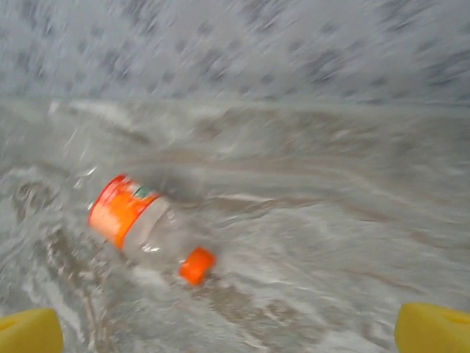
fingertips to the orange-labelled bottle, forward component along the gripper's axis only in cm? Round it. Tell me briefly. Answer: 18 centimeters ahead.
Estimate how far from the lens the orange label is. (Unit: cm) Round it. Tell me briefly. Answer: Roughly 29 centimeters from the viewpoint.
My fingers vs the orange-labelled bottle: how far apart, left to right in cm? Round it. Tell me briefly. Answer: Around 7 centimeters left.
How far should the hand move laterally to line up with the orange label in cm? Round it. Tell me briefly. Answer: Looks like 8 centimeters left.
